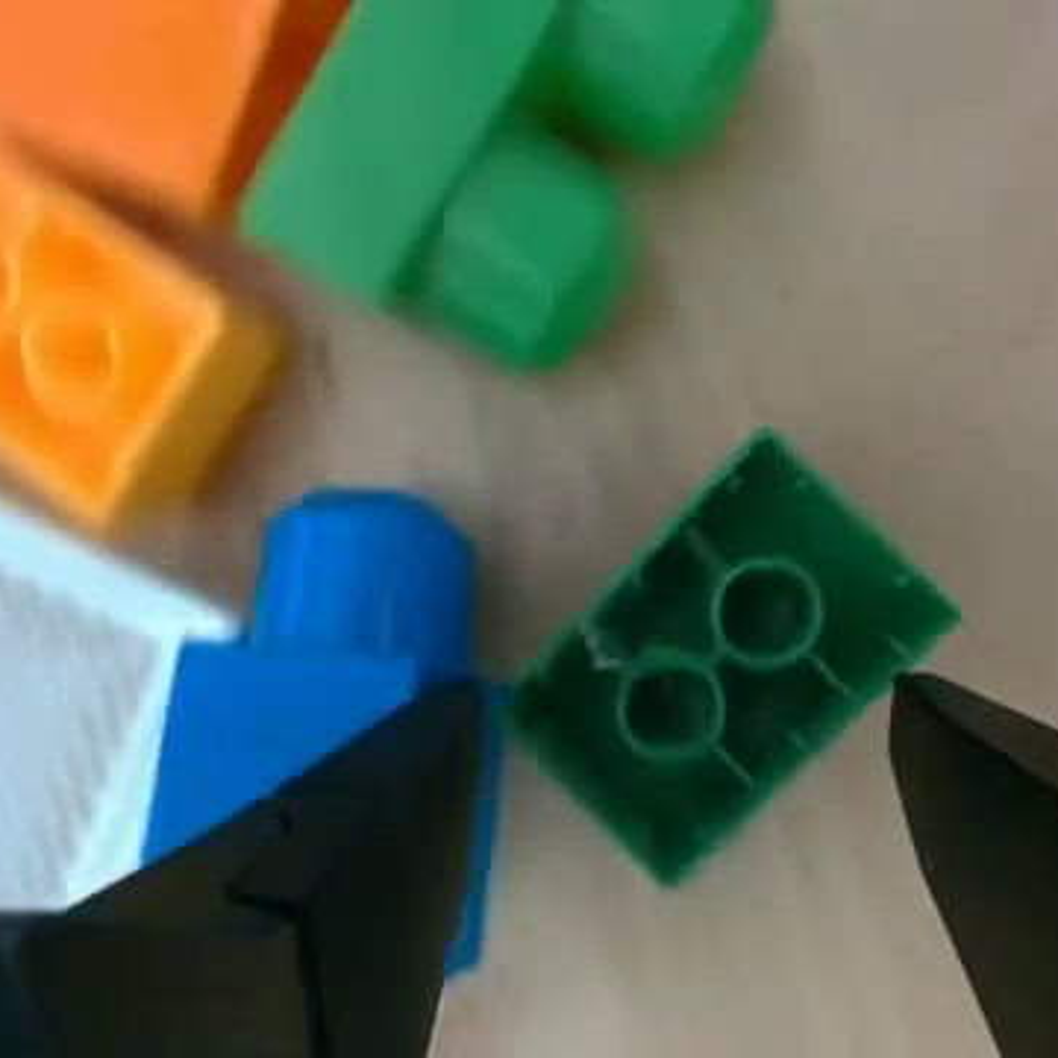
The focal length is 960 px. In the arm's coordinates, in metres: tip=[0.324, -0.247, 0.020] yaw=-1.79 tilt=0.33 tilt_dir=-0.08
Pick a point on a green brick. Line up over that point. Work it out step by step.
Green brick: pixel (424, 201)
Spot straight below the gripper: (673, 672)
Error right in the picture ≈ -0.028 m
Error up in the picture ≈ 0.055 m
Picture right, in the arm's axes = (cos(yaw), sin(yaw)) = (cos(-1.79), sin(-1.79)) = (-0.217, -0.976)
Picture up, in the arm's axes = (-sin(yaw), cos(yaw)) = (0.976, -0.217)
Move = error right × picture right + error up × picture up = -0.028 × (-0.217, -0.976) + 0.055 × (0.976, -0.217) = (0.060, 0.015) m
Goal = tip + move = (0.324, -0.247) + (0.060, 0.015) = (0.384, -0.232) m
Length of the move = √(0.060² + 0.015²) = 0.062 m
Lined up already (within 0.02 m)? 0.062 ≥ 0.02, so no
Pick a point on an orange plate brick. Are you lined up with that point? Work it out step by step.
Orange plate brick: pixel (19, 312)
Spot straight below the gripper: (673, 672)
Error right in the picture ≈ -0.081 m
Error up in the picture ≈ 0.046 m
Picture right, in the arm's axes = (cos(yaw), sin(yaw)) = (cos(-1.79), sin(-1.79)) = (-0.217, -0.976)
Picture up, in the arm's axes = (-sin(yaw), cos(yaw)) = (0.976, -0.217)
Move = error right × picture right + error up × picture up = -0.081 × (-0.217, -0.976) + 0.046 × (0.976, -0.217) = (0.062, 0.069) m
Goal = tip + move = (0.324, -0.247) + (0.062, 0.069) = (0.386, -0.178) m
Length of the move = √(0.062² + 0.069²) = 0.093 m
Lined up (within 0.02 m)? 0.093 ≥ 0.02, so no
